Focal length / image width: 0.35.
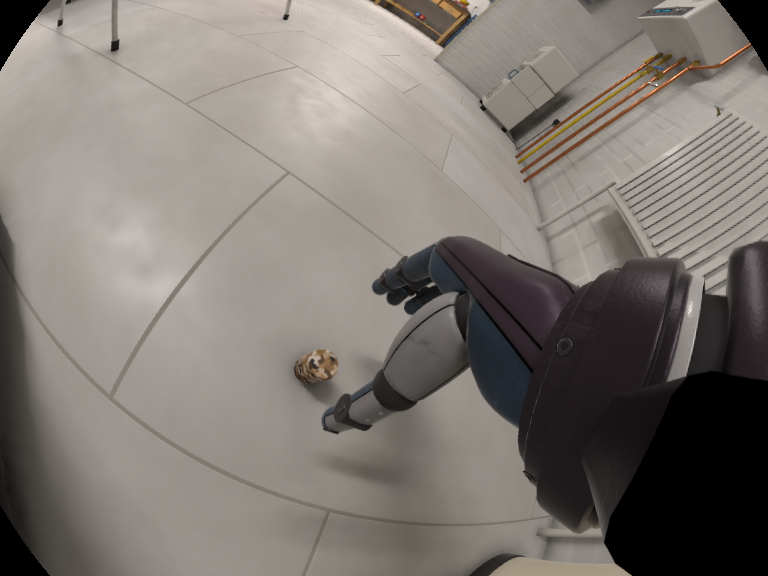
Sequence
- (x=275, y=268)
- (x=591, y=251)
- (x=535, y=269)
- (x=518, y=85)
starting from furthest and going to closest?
(x=518, y=85) → (x=591, y=251) → (x=275, y=268) → (x=535, y=269)

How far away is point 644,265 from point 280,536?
26.6 cm

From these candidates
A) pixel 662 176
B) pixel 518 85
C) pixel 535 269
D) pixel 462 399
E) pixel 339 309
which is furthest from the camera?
pixel 518 85

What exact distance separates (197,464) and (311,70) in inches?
26.57

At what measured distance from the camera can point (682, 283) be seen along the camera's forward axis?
25 mm

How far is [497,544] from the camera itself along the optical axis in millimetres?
236

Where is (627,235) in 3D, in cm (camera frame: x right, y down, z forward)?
(72.3, -15.6, 54.3)

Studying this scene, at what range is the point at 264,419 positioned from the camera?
17.8cm

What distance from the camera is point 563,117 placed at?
1160 mm

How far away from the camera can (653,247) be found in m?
0.38

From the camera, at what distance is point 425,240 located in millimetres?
388

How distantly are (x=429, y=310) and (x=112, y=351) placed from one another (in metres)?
0.23

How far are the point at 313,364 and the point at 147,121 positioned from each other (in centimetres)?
35.6

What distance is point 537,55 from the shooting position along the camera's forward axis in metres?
1.05

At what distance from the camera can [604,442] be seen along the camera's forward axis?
0.059 feet

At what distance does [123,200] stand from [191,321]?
147 millimetres

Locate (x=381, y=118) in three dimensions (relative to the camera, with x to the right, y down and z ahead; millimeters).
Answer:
(-5, -360, 486)

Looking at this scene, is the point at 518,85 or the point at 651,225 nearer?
the point at 651,225

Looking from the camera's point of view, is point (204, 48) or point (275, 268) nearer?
point (275, 268)

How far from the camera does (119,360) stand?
124 mm

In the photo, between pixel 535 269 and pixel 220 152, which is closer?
pixel 535 269

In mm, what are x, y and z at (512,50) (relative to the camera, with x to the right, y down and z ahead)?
(970, -1793, 1263)

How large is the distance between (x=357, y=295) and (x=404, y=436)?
0.16 metres
